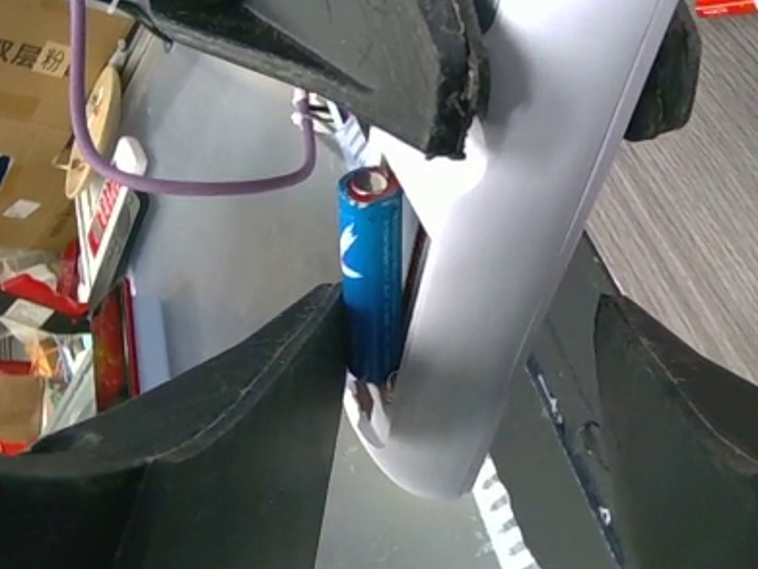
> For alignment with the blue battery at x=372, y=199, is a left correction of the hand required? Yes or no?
Yes.
